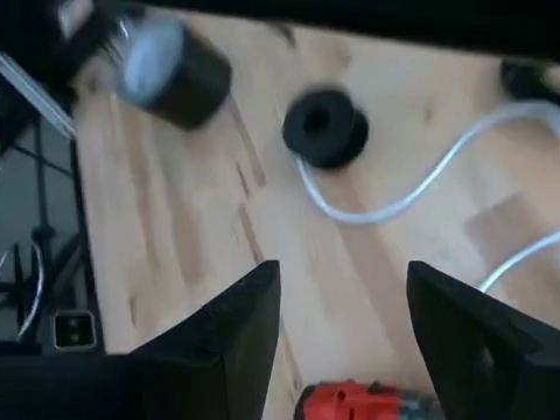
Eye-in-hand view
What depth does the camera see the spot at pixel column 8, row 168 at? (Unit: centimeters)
243.6 cm
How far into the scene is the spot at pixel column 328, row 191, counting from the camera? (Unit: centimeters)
32.8 cm
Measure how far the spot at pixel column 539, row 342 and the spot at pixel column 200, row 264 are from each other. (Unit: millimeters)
360 mm
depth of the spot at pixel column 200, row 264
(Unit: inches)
15.5 in
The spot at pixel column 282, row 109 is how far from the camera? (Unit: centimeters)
37.9 cm
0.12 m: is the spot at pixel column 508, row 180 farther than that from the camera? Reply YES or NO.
YES
